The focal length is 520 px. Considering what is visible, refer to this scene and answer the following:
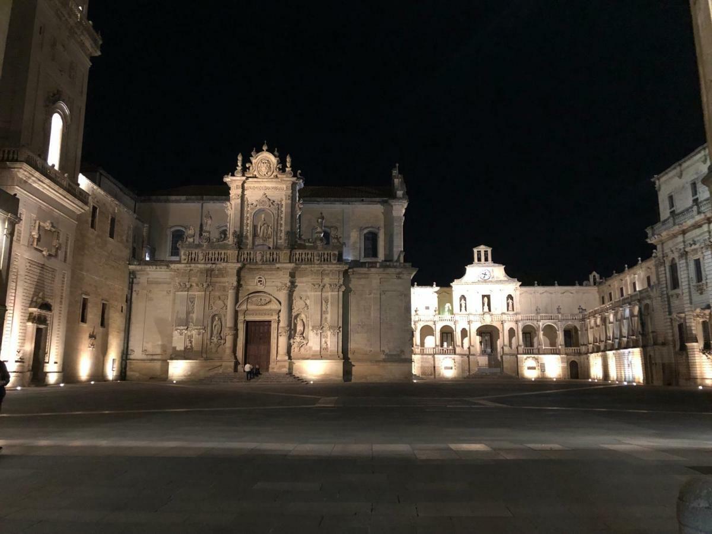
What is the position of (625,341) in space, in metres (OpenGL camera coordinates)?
(27.13, -7.49, -52.03)

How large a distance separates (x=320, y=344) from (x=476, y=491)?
1229 inches

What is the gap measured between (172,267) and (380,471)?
34223 millimetres

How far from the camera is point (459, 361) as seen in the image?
214ft

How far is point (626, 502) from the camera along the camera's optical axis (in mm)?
5055

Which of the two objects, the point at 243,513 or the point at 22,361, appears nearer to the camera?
the point at 243,513

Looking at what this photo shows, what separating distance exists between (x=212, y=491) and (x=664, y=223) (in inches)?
1799

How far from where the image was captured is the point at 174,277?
1517 inches

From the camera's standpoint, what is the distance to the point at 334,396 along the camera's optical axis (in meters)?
20.9

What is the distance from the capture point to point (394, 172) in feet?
150

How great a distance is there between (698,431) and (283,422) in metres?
8.71

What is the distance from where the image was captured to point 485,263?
69500 mm

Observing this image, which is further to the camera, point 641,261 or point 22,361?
point 641,261

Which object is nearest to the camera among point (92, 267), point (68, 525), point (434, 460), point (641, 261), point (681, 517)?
point (681, 517)

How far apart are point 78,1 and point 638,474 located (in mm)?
37969

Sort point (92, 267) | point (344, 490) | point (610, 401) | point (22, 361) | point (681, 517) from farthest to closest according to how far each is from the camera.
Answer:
point (92, 267), point (22, 361), point (610, 401), point (344, 490), point (681, 517)

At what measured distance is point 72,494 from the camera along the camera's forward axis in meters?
5.31

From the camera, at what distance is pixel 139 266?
39.4 m

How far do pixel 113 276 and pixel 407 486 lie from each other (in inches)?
1424

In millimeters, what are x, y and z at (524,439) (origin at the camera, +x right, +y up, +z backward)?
(2963, -3046, -9109)

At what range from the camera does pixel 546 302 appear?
2778 inches

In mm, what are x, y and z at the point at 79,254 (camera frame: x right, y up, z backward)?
(-17159, 754, -32062)
